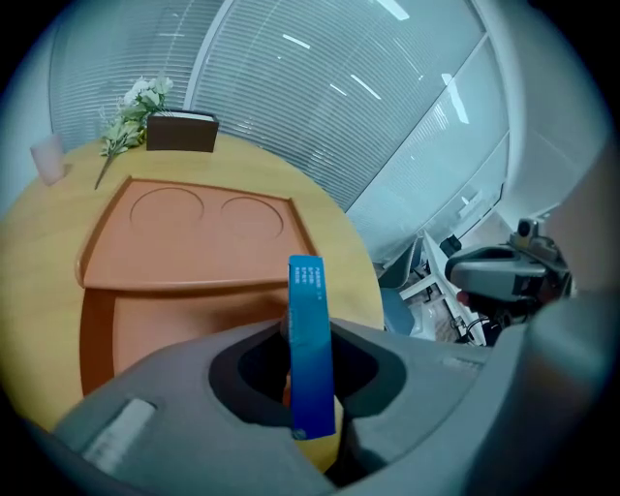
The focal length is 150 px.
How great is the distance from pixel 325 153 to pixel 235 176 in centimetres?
57.6

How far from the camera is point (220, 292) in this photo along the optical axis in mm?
150

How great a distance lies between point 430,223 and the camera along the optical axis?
59.33 inches

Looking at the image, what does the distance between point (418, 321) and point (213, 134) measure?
6.173ft

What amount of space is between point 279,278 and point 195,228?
0.342 ft

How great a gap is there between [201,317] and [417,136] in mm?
1242

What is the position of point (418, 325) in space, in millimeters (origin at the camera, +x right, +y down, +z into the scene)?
(1024, 737, 1067)

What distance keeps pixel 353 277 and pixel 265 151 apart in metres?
0.64

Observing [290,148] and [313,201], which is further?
[290,148]

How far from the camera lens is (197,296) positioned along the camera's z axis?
0.442 ft

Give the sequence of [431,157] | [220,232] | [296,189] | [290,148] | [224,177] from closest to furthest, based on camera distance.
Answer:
[220,232], [224,177], [296,189], [290,148], [431,157]

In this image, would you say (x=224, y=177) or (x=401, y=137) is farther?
(x=401, y=137)

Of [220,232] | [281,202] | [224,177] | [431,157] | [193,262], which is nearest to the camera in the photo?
[193,262]

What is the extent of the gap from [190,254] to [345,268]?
0.940 feet

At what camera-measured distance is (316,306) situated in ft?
0.27

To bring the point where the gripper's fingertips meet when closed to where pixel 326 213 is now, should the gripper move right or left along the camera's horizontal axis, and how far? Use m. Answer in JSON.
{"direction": "right", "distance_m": 0.051}

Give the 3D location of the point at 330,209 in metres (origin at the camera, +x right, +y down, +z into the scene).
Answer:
(0.077, -0.126, 0.488)

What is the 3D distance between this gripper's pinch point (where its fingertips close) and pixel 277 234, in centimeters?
11.2

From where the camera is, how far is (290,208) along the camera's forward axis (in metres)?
0.23

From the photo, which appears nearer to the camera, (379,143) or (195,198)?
(195,198)

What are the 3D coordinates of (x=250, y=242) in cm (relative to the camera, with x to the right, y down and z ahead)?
(-6.5, -0.4, 15.7)

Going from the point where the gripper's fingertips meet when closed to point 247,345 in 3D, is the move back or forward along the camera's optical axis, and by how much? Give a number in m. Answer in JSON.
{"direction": "back", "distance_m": 0.042}

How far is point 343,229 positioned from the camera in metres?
0.44

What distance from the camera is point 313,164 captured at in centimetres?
76.4

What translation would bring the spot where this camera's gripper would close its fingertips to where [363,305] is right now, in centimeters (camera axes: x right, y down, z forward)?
(10.5, 6.7, 16.5)

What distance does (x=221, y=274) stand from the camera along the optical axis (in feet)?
0.39

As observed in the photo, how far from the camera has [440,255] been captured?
1.14 metres
